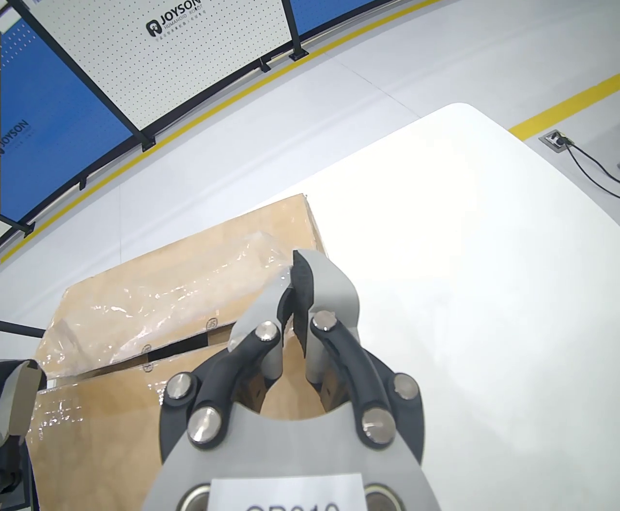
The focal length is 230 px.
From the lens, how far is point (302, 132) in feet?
4.723

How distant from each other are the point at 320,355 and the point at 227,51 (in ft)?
7.675

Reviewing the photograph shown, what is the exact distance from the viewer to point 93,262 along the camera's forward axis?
5.004 feet

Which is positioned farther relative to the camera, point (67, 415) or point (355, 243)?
point (355, 243)

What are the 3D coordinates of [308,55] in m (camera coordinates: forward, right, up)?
(1.824, 0.079, 1.764)

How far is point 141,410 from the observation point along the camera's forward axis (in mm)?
168

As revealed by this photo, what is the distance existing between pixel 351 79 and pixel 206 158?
116.6 cm

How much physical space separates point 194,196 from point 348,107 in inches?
44.97

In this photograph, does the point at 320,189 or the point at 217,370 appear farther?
the point at 320,189

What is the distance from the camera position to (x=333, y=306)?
3.48 inches

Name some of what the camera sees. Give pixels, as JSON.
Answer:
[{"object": "box", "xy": [258, 227]}]

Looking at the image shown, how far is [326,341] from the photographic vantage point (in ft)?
0.255

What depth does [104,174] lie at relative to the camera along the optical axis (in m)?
1.977

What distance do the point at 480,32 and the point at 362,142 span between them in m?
1.353

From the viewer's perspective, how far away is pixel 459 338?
0.277 m

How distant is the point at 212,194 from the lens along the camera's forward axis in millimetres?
1443

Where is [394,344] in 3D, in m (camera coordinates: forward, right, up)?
(0.295, 0.120, -0.102)

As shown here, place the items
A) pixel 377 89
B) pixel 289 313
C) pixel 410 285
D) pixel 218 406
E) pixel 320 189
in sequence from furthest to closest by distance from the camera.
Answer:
pixel 377 89 → pixel 320 189 → pixel 410 285 → pixel 289 313 → pixel 218 406
